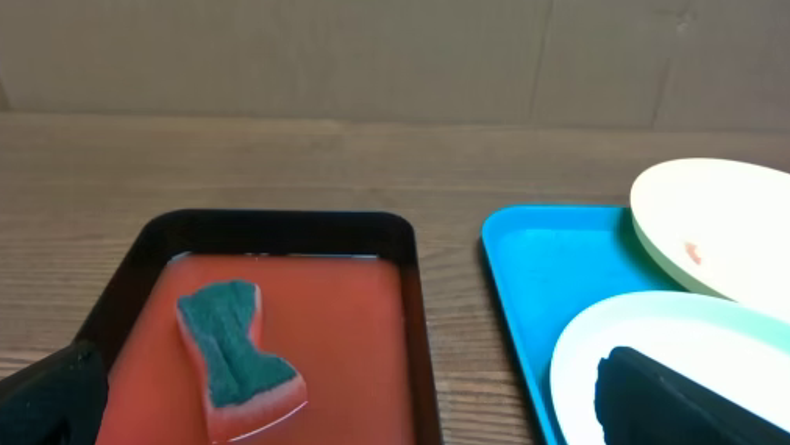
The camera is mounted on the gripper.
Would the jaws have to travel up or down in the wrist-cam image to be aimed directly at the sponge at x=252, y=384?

The answer is down.

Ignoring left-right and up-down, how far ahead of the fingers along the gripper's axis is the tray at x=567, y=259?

The tray at x=567, y=259: 9.7 inches.

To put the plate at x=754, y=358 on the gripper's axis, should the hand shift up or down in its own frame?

It's down.

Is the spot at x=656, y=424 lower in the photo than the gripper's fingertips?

Yep.

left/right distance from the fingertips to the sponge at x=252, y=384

Maybe 1.9 inches to the left.

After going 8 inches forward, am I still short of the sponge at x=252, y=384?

nope

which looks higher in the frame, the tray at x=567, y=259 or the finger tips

The tray at x=567, y=259 is higher in the frame.

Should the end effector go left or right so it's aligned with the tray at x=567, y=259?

I'm going with right.

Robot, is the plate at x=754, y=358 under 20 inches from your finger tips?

yep

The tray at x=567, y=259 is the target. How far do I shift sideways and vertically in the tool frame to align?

You'd move 6.3 inches to the right and 5.5 inches down.

